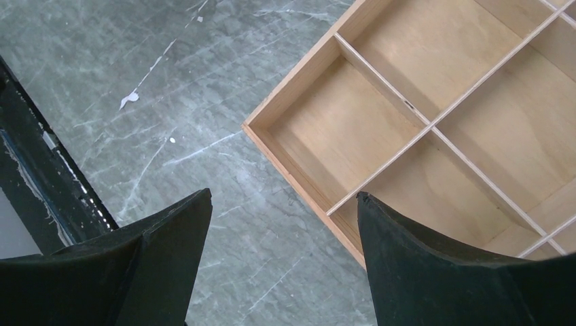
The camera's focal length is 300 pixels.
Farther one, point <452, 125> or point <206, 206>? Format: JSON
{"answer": "point <452, 125>"}

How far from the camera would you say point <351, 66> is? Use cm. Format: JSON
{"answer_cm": 28.4}

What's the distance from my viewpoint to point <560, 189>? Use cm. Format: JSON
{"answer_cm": 23.7}

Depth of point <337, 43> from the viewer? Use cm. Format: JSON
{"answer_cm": 25.9}

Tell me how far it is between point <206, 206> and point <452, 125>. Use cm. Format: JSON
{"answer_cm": 22.4}

